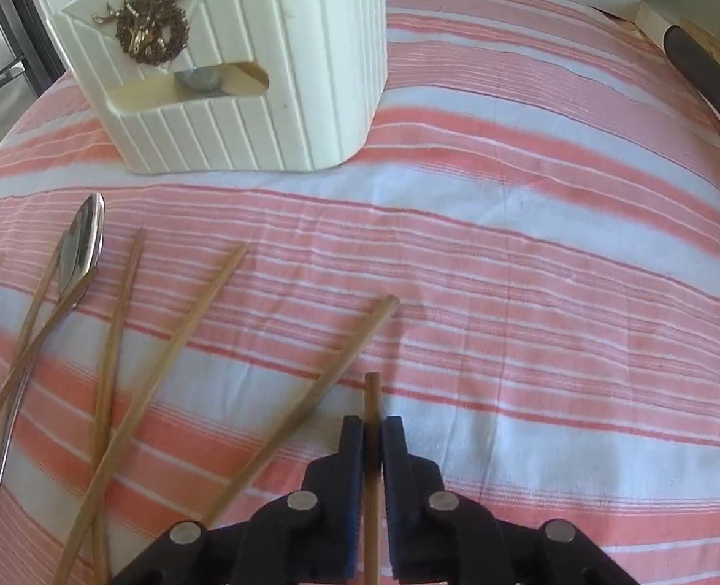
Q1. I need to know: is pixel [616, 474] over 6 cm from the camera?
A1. yes

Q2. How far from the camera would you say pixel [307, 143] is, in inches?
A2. 6.6 in

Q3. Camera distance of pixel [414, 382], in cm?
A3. 13.0 cm

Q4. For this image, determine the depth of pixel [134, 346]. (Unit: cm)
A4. 14.3 cm

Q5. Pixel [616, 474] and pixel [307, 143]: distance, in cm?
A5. 19.2 cm

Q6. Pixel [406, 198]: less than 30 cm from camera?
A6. yes

